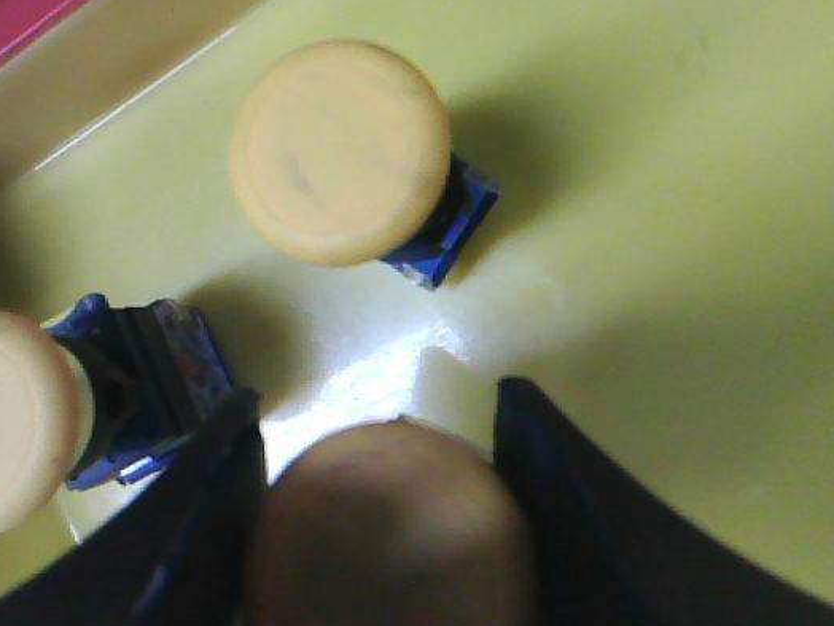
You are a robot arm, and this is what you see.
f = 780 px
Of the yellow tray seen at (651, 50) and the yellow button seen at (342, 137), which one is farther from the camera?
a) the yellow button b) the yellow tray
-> b
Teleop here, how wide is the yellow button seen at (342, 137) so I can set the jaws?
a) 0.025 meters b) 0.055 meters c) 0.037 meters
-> c
